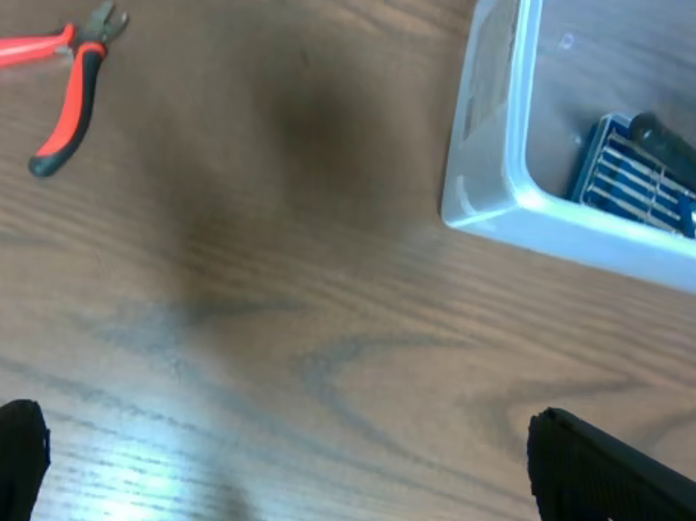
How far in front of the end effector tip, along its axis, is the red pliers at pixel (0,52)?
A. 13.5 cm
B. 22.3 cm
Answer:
B
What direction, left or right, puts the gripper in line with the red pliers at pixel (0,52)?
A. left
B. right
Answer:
A
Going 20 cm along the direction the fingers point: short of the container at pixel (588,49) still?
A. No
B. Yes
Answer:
B
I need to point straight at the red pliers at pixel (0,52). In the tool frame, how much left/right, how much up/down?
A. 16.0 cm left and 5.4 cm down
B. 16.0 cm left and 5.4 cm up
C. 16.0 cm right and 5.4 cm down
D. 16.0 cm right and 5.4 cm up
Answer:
B
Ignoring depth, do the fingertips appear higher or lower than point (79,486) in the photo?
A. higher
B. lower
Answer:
A
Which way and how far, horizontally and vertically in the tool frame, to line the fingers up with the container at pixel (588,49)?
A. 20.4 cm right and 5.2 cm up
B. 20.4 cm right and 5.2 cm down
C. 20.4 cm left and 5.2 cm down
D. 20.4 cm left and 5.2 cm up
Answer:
A
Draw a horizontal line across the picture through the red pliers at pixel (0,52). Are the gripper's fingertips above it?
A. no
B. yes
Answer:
A
